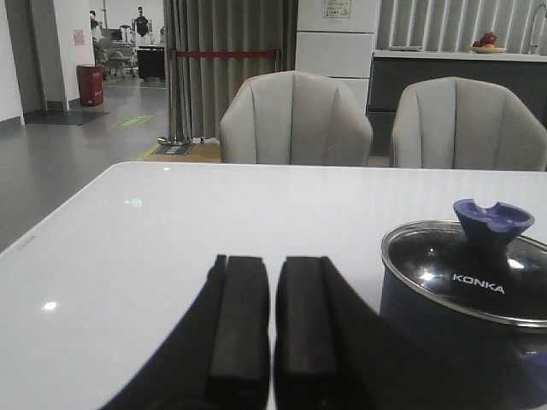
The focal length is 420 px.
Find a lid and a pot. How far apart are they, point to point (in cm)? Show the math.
Lid: pixel (483, 281), depth ~ 31.5 cm
Pot: pixel (464, 290), depth ~ 31.3 cm
Offset across the image ~ 1.6 cm
Depth offset = 31.5 - 31.3 = 0.2 cm
Total distance = sqrt(offset across the image**2 + depth offset**2) = sqrt(1.6**2 + 0.2**2) = 1.6 cm
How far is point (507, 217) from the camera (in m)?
0.35
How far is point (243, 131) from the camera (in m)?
1.31
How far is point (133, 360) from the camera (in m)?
0.37
